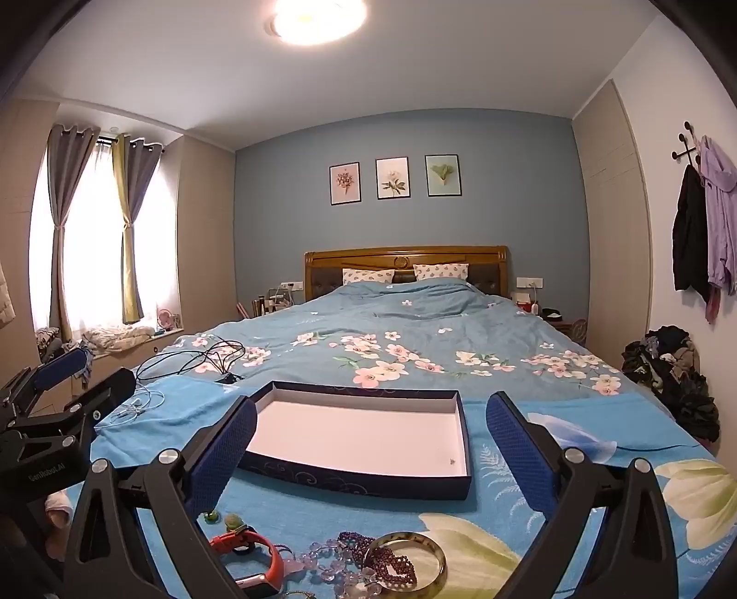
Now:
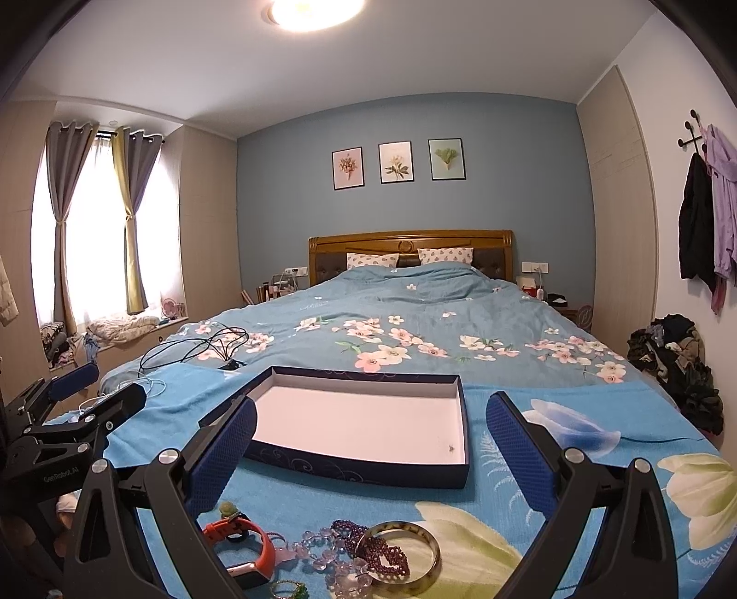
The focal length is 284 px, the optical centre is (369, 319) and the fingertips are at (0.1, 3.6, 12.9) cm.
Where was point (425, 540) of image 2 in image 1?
[431, 549]
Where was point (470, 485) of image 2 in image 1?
[472, 496]
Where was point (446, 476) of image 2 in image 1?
[448, 488]
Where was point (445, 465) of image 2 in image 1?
[447, 477]
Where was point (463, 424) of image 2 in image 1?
[463, 438]
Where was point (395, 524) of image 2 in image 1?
[401, 535]
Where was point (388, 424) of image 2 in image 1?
[389, 438]
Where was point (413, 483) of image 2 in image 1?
[416, 495]
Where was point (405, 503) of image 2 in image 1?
[409, 514]
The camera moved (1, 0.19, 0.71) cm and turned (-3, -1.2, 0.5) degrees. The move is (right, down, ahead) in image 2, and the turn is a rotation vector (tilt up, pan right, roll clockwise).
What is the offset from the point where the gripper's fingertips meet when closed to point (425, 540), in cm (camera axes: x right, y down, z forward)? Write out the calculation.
Same point in image 1: (431, 549)
Lens distortion: too large to triangulate
Depth by eye ~ 16.4 cm
Right of the camera ~ 4.3 cm
Down from the camera ~ 16.8 cm
Offset = (right, down, depth) - fingertips = (4.3, 16.8, 16.4) - (0.1, 3.6, 12.9) = (4.2, 13.2, 3.5) cm
If I closed now, would that point be between the fingertips? no
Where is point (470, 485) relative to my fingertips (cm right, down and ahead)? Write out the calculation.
Same point in image 1: (472, 496)
Lens distortion: too large to triangulate
Depth by eye ~ 21.6 cm
Right of the camera ~ 9.2 cm
Down from the camera ~ 15.3 cm
Offset = (right, down, depth) - fingertips = (9.2, 15.3, 21.6) - (0.1, 3.6, 12.9) = (9.1, 11.7, 8.7) cm
If I closed now, would that point be between the fingertips? no
